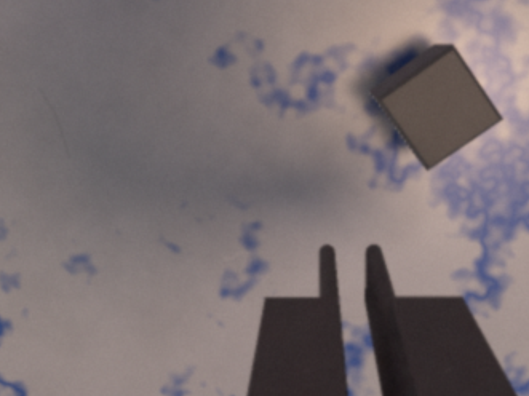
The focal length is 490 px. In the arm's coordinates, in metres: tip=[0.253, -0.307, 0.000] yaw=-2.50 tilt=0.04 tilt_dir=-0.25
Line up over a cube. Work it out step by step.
Cube: pixel (437, 104)
Spot straight below the gripper: (342, 201)
Error right in the picture ≈ 0.031 m
Error up in the picture ≈ 0.044 m
Picture right, in the arm's axes = (cos(yaw), sin(yaw)) = (cos(-2.50), sin(-2.50)) = (-0.801, -0.598)
Picture up, in the arm's axes = (-sin(yaw), cos(yaw)) = (0.598, -0.801)
Move = error right × picture right + error up × picture up = 0.031 × (-0.801, -0.598) + 0.044 × (0.598, -0.801) = (0.001, -0.054) m
Target = tip + move = (0.253, -0.307) + (0.001, -0.054) = (0.254, -0.361) m
Length of the move = √(0.001² + (-0.054)²) = 0.054 m
Lined up before the move (within 0.02 m)? 0.054 ≥ 0.02, so no
